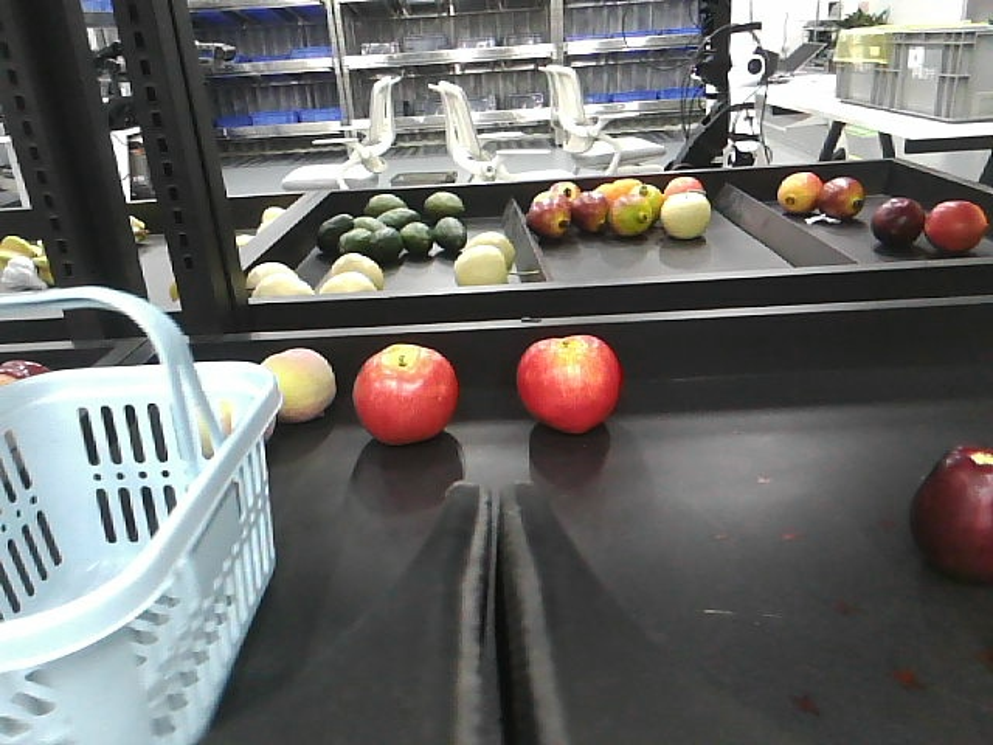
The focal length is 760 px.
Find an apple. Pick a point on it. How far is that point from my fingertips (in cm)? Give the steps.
Where the fingertips would meet: pixel (493, 541), depth ≈ 12.0 cm
Apple: pixel (405, 395), depth ≈ 68.6 cm
Forward = object depth − fingertip depth = 68.6 − 12.0 = 56.6 cm
Right of the fingertips ≈ -7.8 cm
Down from the fingertips ≈ 1.0 cm
Straight-line distance = √(forward² + right² + down²) = √(56.6² + (-7.8)² + 1.0²) = 57.1 cm
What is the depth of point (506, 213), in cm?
152.0
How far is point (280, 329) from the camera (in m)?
0.923
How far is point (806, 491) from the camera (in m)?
0.614
